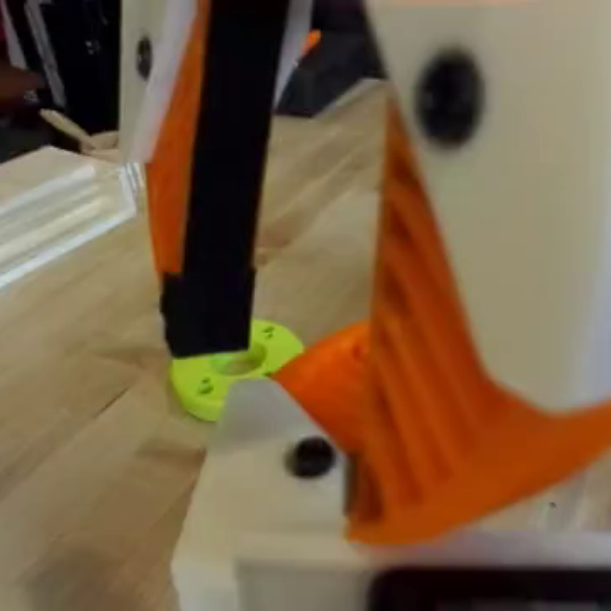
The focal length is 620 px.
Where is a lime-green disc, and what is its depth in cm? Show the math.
Location: (207, 374)
Endpoints: (180, 402), (277, 325)
Apparent size = √((277 − 180)² + (402 − 325)²) = 124 px
Physical size ≈ 8.7 cm
Depth = focal length × physical size ÷ apparent size = 620 × 8.7 ÷ 124 = 43.5 cm
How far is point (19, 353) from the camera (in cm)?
44.8
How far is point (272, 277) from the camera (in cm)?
52.8
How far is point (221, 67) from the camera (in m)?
0.123
